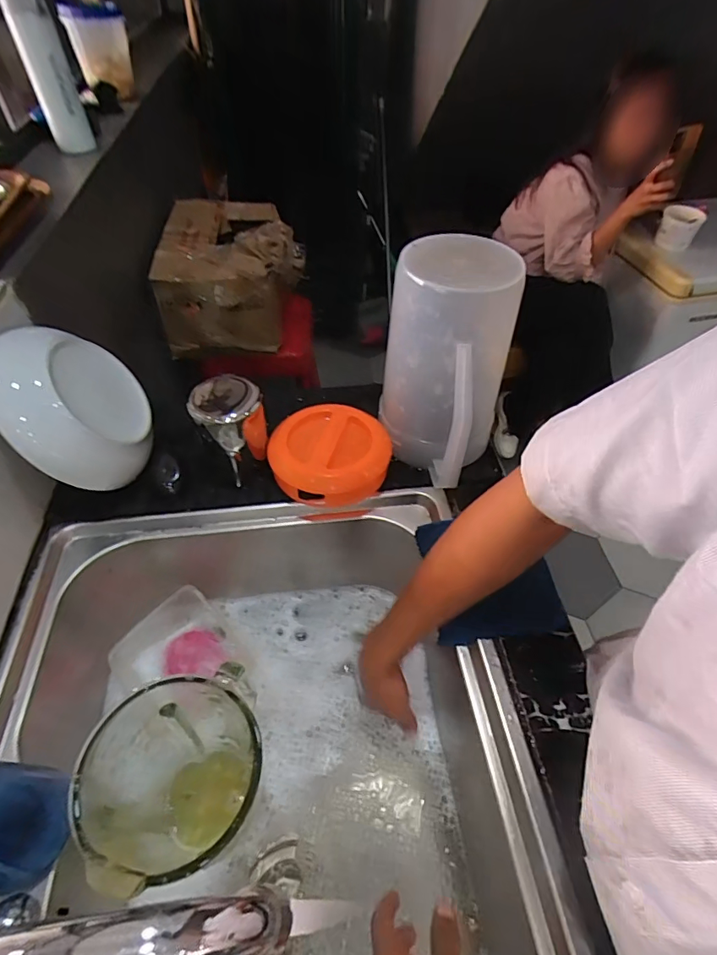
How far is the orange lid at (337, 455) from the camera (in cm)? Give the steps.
Endpoints: (266, 455), (392, 455)
True span ≈ 16.2 cm
Span in pixels = 392 - 266 = 126 px
Focal length ≈ 480 px
Distance = focal length × true span / span in pixels = 480 × 16.2 / 126 = 61.7 cm
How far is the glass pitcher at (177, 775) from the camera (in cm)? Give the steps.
Endpoints: (165, 678), (165, 884)
True span ≈ 19.8 cm
Span in pixels = 884 - 678 = 206 px
Distance = focal length × true span / span in pixels = 480 × 19.8 / 206 = 46.1 cm
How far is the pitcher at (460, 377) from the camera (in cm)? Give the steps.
Endpoints: (489, 238), (432, 483)
True span ≈ 29.6 cm
Span in pixels = √((489 - 432)² + (483 - 238)²) = 252 px
Distance = focal length × true span / span in pixels = 480 × 29.6 / 252 = 56.4 cm
